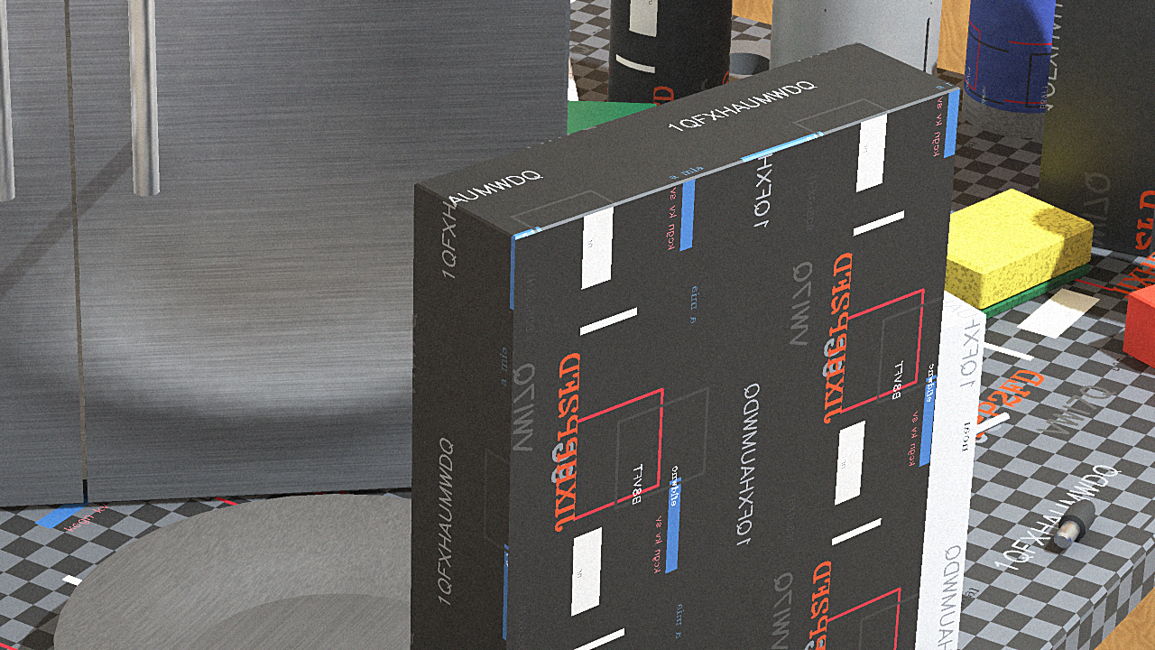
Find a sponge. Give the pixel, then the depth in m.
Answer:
(1013, 251), 1.839 m

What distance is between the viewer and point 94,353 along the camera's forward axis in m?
1.610

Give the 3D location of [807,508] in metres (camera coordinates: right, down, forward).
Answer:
(0.087, 0.070, 1.396)

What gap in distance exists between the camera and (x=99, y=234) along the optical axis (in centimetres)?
158.4

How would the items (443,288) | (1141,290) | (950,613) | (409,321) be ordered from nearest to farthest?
(443,288) < (950,613) < (409,321) < (1141,290)

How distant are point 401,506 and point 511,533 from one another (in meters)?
0.319

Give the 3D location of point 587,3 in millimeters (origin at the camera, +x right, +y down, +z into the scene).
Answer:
(6, -192, 2194)

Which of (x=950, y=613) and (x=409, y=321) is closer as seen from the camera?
(x=950, y=613)

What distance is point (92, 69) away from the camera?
154.9 cm

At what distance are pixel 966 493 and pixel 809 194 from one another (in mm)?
207

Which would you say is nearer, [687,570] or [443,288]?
[443,288]

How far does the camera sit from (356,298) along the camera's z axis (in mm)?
1616

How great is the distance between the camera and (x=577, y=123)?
1914mm

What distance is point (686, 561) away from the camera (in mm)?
1361

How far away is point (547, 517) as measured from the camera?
1.301 m

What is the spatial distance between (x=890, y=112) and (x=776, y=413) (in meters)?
0.119

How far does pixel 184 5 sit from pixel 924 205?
0.350m

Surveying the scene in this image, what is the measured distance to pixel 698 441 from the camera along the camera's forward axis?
1.340 m
